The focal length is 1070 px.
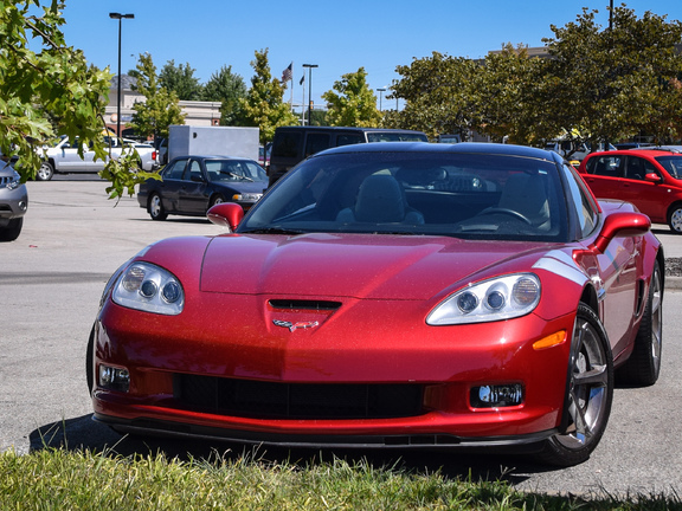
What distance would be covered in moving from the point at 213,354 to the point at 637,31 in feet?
103

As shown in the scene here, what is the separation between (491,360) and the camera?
4.02 m

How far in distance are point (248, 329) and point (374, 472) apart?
73 cm

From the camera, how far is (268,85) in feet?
236

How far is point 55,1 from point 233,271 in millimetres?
2388

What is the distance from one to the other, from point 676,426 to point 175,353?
267 cm

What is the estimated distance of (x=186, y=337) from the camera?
164 inches

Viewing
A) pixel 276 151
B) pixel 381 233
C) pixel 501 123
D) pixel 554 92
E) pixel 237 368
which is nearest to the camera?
pixel 237 368

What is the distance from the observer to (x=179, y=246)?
4852mm

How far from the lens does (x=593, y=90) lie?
32.6m

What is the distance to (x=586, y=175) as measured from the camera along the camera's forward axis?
74.7 feet

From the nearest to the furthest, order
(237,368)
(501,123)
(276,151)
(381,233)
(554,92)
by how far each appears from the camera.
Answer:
(237,368) < (381,233) < (276,151) < (554,92) < (501,123)

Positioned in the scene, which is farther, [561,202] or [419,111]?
[419,111]

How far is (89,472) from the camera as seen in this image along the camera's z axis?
3933 millimetres

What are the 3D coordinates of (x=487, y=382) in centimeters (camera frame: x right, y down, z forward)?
(55, 48, 404)

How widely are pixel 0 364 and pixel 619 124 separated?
27738 mm

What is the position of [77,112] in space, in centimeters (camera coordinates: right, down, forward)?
(-140, -76, 567)

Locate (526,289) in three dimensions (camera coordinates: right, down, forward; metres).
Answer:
(0.74, 0.13, 4.27)

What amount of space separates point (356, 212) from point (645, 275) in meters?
1.93

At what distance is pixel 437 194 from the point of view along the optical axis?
18.4 ft

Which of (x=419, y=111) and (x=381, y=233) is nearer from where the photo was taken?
(x=381, y=233)

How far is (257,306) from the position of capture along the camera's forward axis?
4217mm

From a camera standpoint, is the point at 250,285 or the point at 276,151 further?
the point at 276,151
